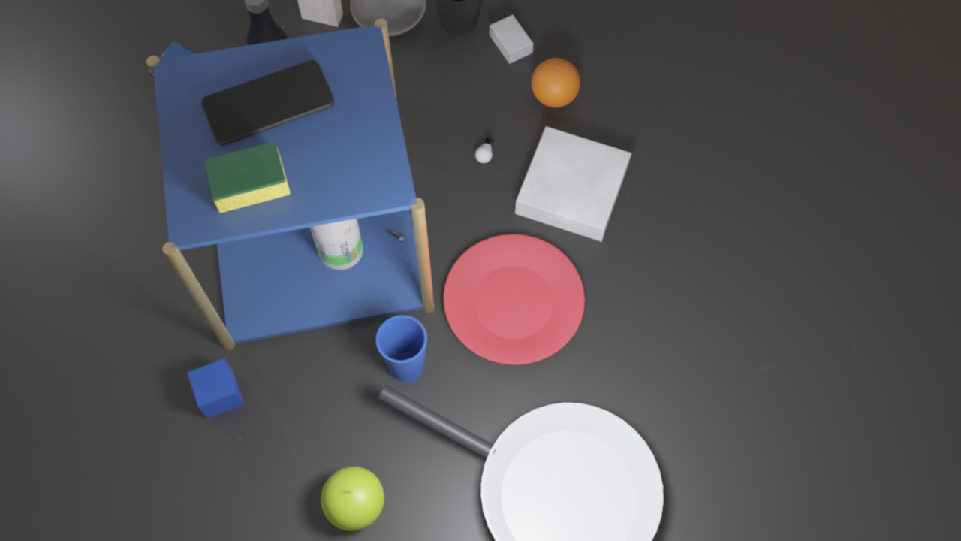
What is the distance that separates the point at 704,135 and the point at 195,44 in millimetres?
845

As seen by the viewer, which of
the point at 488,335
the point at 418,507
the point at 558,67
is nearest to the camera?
the point at 418,507

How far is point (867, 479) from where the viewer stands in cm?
143.7

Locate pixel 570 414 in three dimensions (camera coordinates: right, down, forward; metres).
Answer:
(0.123, 0.198, 1.442)

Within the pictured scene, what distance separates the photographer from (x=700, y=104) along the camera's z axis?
1687 mm

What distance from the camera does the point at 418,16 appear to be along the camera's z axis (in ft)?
5.685

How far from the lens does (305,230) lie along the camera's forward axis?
1.581 meters

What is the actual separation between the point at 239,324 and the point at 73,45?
1.950 ft

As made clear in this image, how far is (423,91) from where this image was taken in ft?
5.566

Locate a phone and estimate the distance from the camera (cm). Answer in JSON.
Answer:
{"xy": [267, 102], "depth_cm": 129.5}

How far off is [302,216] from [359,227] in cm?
34.5

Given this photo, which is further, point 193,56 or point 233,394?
point 233,394

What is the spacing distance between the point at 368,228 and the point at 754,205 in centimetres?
59.2

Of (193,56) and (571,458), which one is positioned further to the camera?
(571,458)

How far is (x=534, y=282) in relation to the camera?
1553 millimetres

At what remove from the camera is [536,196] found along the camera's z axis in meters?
1.569

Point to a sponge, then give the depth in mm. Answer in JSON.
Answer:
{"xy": [246, 176], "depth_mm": 1220}

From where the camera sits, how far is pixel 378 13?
1755mm

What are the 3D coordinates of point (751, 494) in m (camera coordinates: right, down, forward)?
(0.370, 0.304, 1.428)
